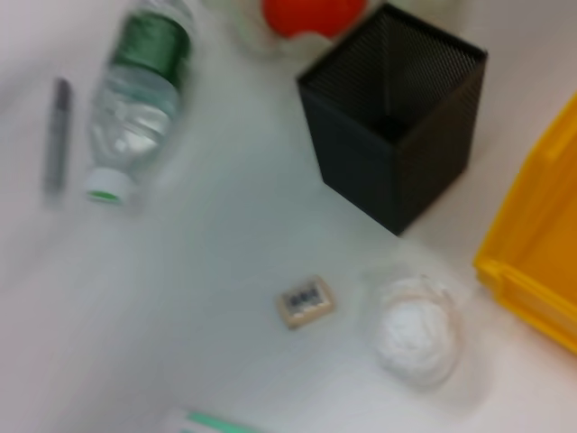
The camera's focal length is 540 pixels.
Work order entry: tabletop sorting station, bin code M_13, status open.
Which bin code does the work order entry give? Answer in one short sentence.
The bin code is M_13.
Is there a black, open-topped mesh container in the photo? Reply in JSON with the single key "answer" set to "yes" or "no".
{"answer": "yes"}
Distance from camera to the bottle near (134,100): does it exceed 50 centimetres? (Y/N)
N
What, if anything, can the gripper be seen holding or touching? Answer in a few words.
Nothing visible
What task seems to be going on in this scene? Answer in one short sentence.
It looks like assorted items on a tabletop are being picked up or sorted.
